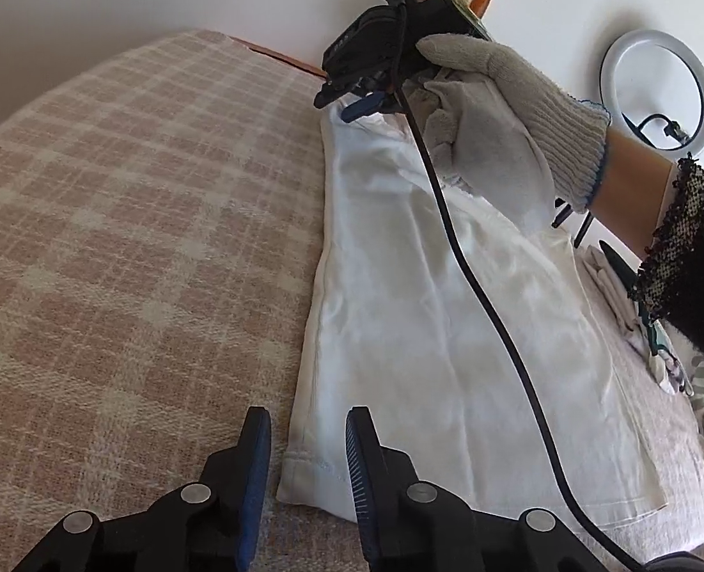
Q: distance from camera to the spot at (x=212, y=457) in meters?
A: Roughly 0.082 m from the viewpoint.
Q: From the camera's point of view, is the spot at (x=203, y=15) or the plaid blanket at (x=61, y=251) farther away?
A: Looks like the spot at (x=203, y=15).
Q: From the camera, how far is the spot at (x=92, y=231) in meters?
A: It's roughly 0.136 m from the lens.
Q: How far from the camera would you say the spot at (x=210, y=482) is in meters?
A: 0.073 m.
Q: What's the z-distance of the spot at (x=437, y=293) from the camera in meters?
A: It's 0.227 m away.
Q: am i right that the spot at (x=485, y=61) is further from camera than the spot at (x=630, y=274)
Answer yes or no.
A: no
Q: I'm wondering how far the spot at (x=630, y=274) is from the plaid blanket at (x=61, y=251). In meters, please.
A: It comes to 0.667 m.
